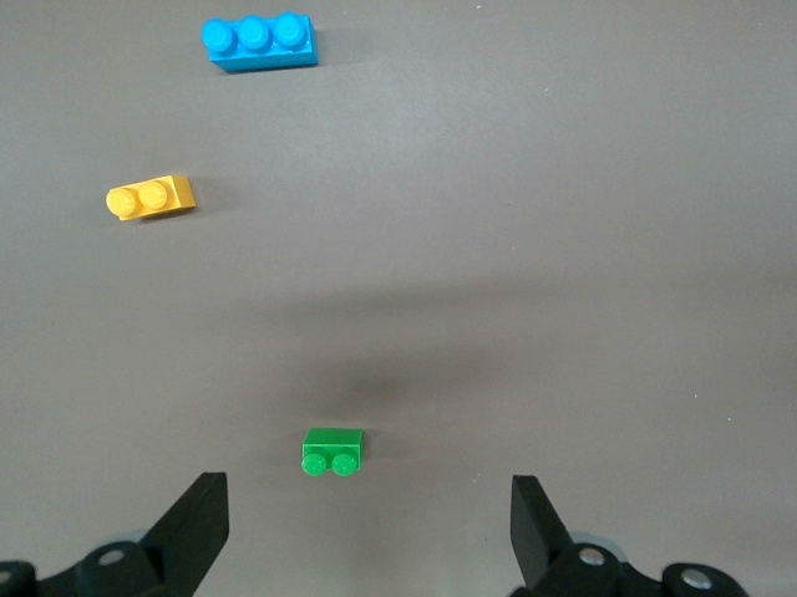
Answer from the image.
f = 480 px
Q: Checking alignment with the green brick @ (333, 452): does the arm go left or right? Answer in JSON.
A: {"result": "left"}
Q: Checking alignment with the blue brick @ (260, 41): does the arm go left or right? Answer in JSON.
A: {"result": "left"}
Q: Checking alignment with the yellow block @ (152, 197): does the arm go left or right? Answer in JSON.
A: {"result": "left"}
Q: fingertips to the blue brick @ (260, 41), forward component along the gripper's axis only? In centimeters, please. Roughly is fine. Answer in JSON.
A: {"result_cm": 28}
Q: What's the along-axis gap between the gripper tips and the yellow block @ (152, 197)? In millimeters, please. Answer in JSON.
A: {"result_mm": 301}
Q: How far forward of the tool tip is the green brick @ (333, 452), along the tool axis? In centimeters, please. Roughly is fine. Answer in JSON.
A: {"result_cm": 36}
